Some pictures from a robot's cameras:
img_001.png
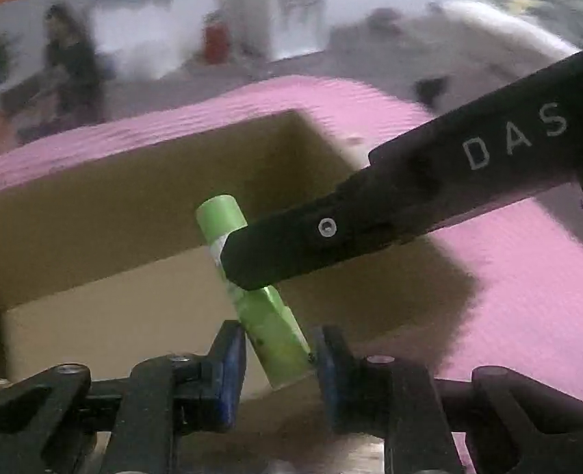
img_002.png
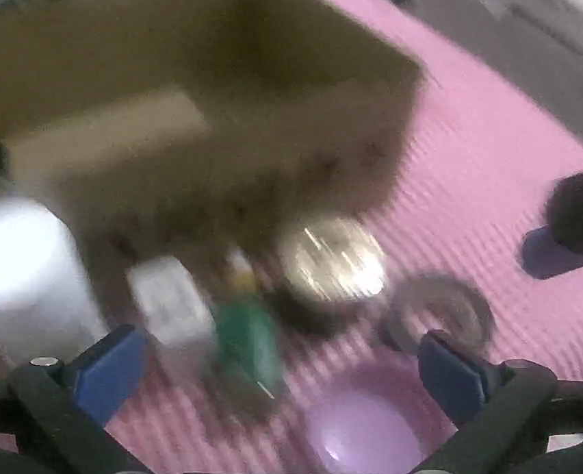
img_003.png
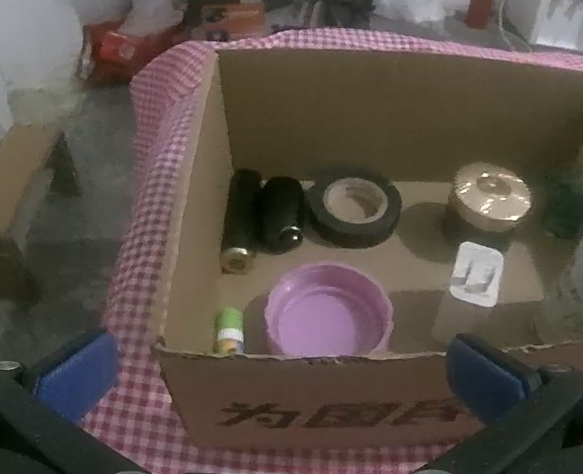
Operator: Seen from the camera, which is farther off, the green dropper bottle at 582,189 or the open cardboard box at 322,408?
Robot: The green dropper bottle
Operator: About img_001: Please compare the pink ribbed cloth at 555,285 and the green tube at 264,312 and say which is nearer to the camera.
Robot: The green tube
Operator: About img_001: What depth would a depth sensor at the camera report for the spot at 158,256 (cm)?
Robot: About 41.2 centimetres
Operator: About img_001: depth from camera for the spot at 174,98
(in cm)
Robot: About 151.6 centimetres
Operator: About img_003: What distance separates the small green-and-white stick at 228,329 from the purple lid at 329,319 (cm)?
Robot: About 5.9 centimetres
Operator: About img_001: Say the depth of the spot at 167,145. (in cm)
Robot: About 36.4 centimetres
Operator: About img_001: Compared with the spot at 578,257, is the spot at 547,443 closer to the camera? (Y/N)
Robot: Y
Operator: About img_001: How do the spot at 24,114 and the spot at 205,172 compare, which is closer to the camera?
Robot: The spot at 205,172
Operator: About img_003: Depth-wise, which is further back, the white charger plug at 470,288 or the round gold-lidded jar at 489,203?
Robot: The round gold-lidded jar
